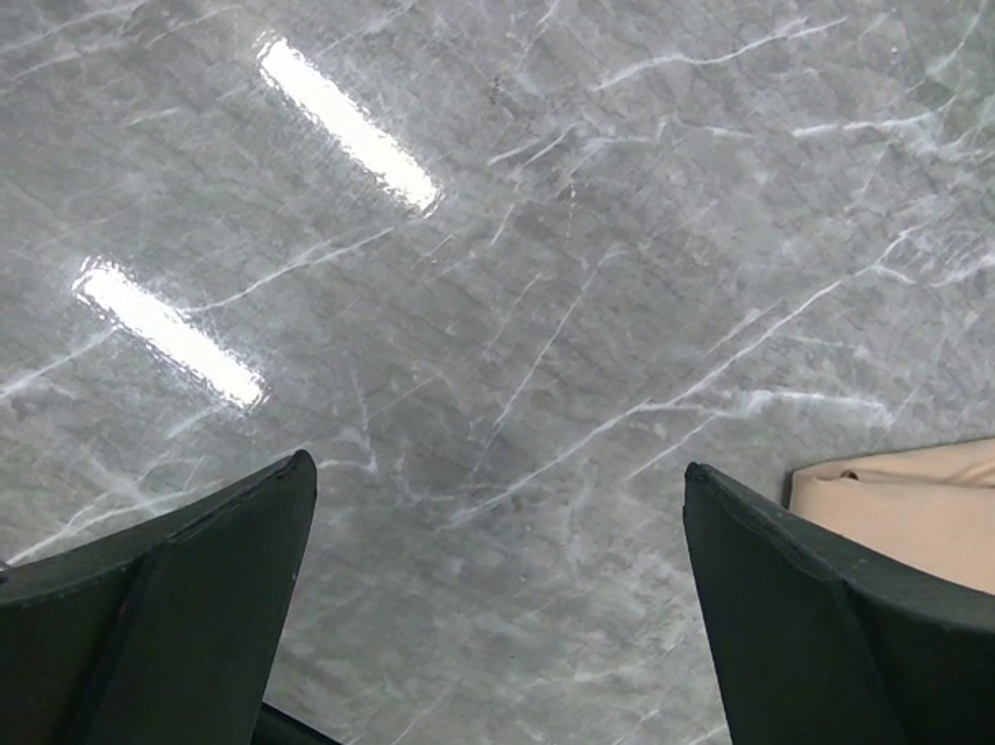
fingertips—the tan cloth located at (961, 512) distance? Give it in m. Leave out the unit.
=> 0.364
